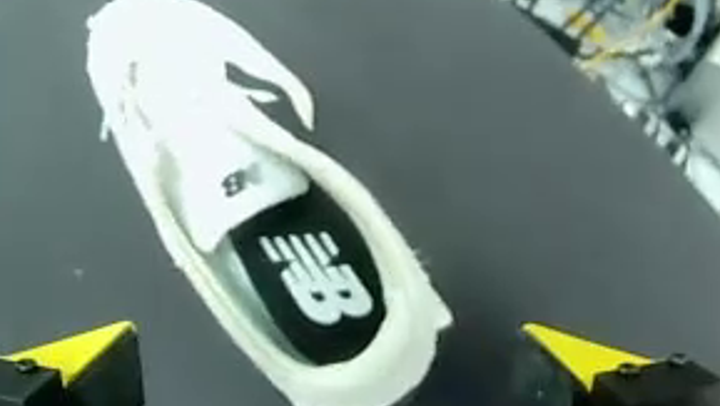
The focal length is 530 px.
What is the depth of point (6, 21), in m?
0.40
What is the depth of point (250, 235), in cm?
26.1
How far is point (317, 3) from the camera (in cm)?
35.8
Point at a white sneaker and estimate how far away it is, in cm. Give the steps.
Pixel: (307, 272)
Endpoints: (173, 255), (328, 154)
Span in the image = √((328 − 173)² + (255 − 154)²) = 185 px
Physical span ≈ 7.9 cm
Depth = focal length × physical span ÷ span in the image = 530 × 7.9 ÷ 185 = 22.6 cm
